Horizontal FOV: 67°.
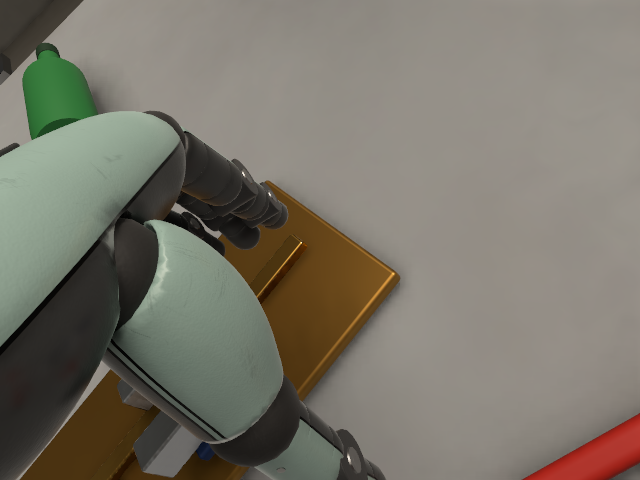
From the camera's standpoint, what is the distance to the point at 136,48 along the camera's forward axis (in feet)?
1.988

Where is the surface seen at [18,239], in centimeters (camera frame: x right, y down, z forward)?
(-4.1, 0.0, 6.6)

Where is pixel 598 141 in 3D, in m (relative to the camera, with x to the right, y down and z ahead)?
(0.150, -0.053, 0.262)

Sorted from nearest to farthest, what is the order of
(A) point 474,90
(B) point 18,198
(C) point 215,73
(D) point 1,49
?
(B) point 18,198, (A) point 474,90, (C) point 215,73, (D) point 1,49

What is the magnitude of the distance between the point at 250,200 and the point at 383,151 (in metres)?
0.173

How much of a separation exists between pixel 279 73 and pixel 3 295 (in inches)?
15.91

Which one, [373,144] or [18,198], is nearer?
[18,198]

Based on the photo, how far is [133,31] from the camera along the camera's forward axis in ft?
2.078

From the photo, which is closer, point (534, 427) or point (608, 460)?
point (608, 460)

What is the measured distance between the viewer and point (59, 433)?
0.356 m

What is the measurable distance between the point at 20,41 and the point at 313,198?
14.491 ft

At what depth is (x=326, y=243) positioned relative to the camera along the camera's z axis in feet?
1.018

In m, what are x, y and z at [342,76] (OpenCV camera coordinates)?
(0.018, -0.131, 0.389)

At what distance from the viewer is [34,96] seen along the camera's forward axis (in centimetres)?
51.1

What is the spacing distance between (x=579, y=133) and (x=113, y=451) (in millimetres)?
340

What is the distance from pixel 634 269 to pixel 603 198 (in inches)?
1.60

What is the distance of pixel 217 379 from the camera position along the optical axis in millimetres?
92

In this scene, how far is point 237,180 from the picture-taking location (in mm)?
168

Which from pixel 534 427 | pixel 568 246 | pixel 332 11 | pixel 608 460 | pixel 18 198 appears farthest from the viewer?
pixel 332 11

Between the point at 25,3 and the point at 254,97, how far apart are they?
14.245 ft

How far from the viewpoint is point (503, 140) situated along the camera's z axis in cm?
29.1

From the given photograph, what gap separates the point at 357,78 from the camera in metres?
0.379

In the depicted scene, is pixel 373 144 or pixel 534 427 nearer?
pixel 534 427
